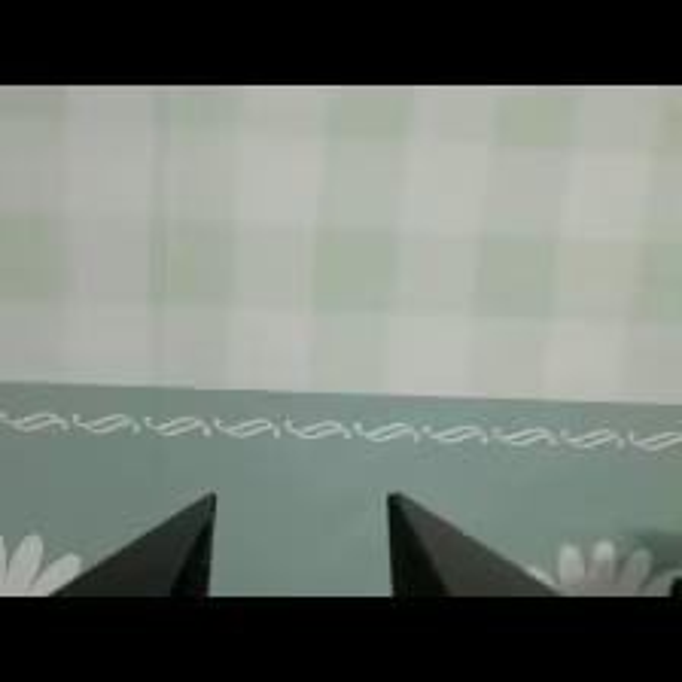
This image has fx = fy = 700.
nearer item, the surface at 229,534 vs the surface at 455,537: the surface at 455,537
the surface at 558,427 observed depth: 378 mm
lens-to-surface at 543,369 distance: 373 mm
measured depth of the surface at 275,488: 374 mm
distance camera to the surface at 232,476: 374 mm
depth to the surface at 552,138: 355 mm
